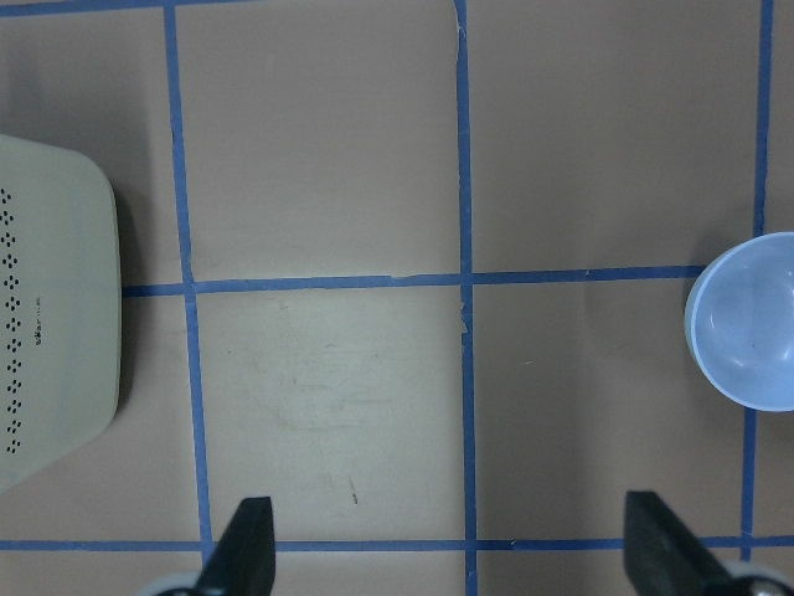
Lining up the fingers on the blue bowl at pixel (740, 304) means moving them 0.264 m right and 0.018 m up.
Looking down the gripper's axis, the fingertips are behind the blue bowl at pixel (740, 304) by 0.317 m.
